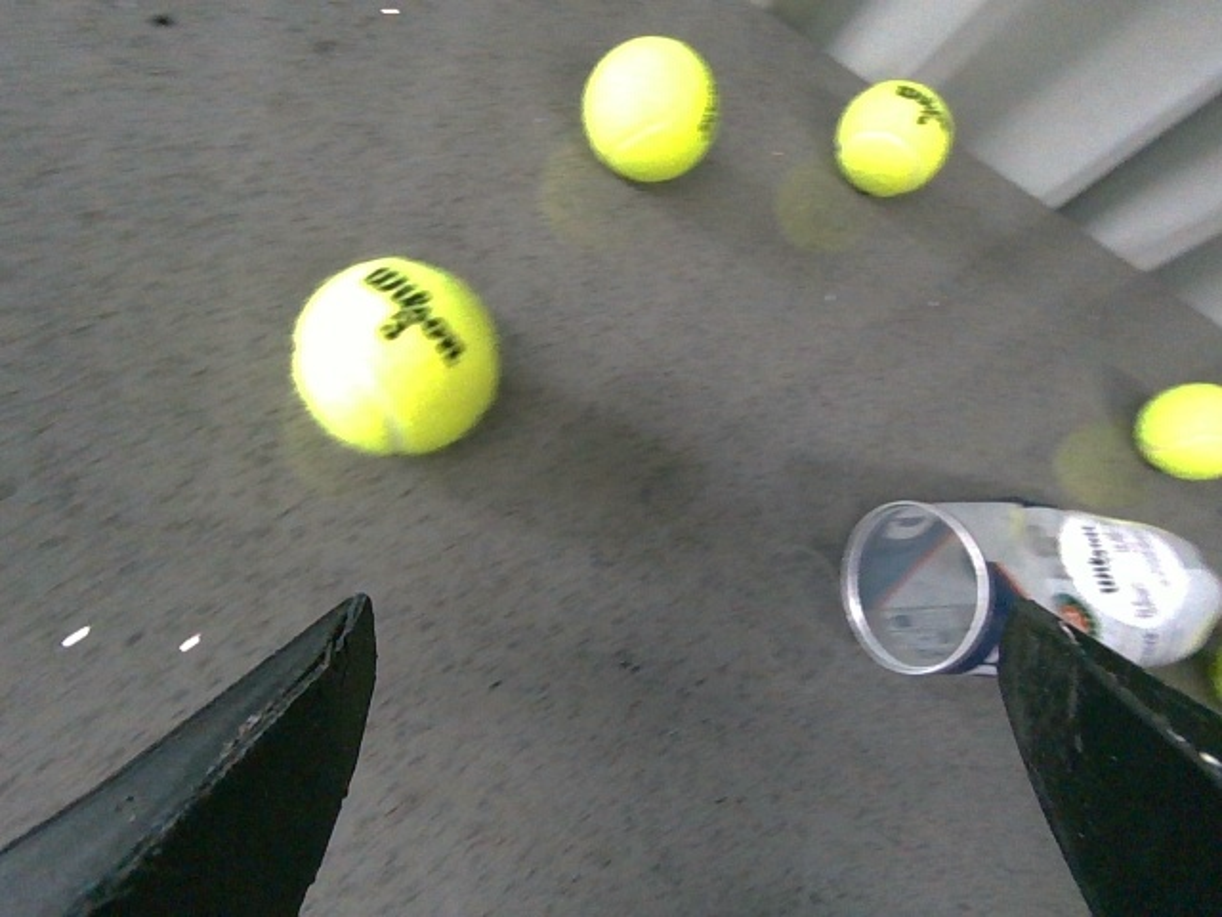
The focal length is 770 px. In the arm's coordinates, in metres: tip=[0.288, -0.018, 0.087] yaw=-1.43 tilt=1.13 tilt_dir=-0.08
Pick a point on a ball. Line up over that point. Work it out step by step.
Ball: pixel (396, 363)
Going straight down, the gripper lands at: (380, 806)
Offset right in the image ≈ -0.031 m (as if seen from straight overhead; perspective puts the point's pixel right of the landing spot)
Offset up in the image ≈ 0.118 m
Image right, in the arm's axes = (cos(yaw), sin(yaw)) = (cos(-1.43), sin(-1.43)) = (0.140, -0.990)
Image up, in the arm's axes = (-sin(yaw), cos(yaw)) = (0.990, 0.140)
Move = offset right * image right + offset up * image up = -0.031 * (0.140, -0.990) + 0.118 * (0.990, 0.140) = (0.112, 0.047) m
New position = tip + move = (0.288, -0.018) + (0.112, 0.047) = (0.400, 0.029) m
Length of the move = sqrt(0.112^2 + 0.047^2) = 0.121 m
Lined up to begin with (within 0.02 m)? 0.121 >= 0.02, so no
